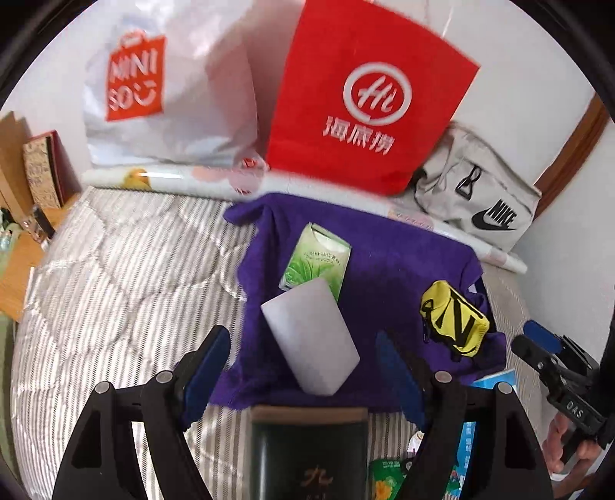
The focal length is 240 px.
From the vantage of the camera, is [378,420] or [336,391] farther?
[378,420]

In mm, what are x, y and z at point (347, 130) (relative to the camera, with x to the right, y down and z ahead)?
(56, -176, 265)

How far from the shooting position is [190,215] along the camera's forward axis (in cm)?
24.8

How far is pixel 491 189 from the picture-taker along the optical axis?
295 millimetres

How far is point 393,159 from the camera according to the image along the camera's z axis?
29.8cm

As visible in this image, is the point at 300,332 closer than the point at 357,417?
No

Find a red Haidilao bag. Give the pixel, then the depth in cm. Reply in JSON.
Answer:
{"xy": [368, 100], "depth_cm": 22.5}

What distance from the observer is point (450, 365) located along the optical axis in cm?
23.0

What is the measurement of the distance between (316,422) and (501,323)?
40.1 cm

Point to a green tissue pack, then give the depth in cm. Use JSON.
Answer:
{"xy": [316, 259], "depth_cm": 22.2}

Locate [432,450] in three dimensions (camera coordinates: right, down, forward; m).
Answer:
(0.034, 0.049, 0.041)

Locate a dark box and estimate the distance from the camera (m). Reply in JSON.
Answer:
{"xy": [307, 450], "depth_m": 0.111}

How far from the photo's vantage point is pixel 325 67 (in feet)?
0.634

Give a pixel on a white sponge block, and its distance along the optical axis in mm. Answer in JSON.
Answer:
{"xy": [309, 339], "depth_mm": 164}

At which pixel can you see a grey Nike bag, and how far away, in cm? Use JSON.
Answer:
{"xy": [477, 192], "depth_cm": 30.4}

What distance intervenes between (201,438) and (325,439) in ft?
0.349

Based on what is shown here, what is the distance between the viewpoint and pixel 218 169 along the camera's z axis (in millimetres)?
248

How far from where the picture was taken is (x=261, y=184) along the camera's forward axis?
251mm

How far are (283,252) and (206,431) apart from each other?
191mm

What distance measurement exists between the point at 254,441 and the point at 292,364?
0.063 metres

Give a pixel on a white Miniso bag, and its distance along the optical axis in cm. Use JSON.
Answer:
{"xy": [161, 89], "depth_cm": 14.8}

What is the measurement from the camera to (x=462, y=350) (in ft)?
0.740

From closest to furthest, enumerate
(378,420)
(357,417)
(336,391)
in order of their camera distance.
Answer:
(357,417)
(336,391)
(378,420)
